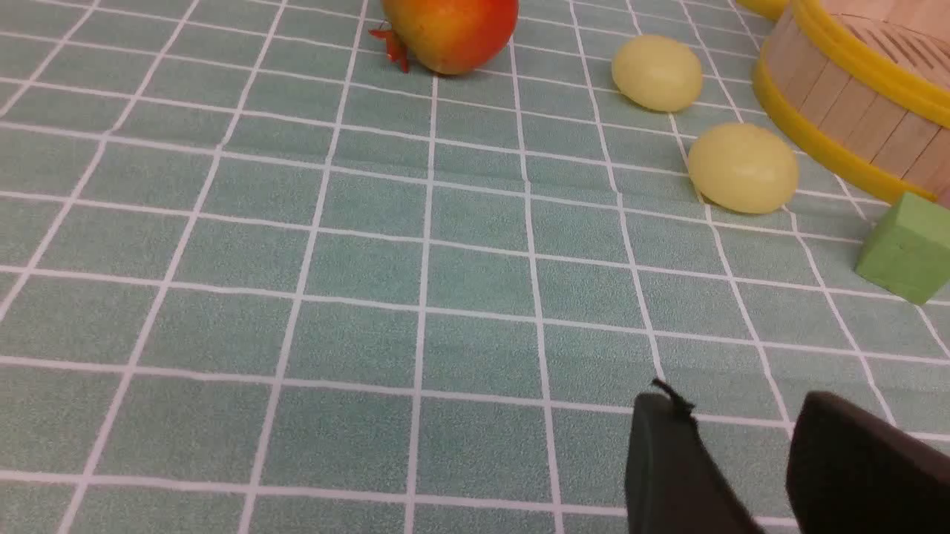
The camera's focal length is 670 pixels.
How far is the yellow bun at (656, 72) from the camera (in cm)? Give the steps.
Actual size ≈ 5.4 cm
Opposite edges: (612, 61), (701, 84)
Apparent size = sqrt((701 - 612)^2 + (84 - 61)^2) = 92 px
Depth = focal length * actual size / apparent size = 670 * 5.4 / 92 = 39.3 cm
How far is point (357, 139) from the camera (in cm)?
33.5
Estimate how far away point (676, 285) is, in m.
0.308
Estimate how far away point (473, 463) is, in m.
0.226
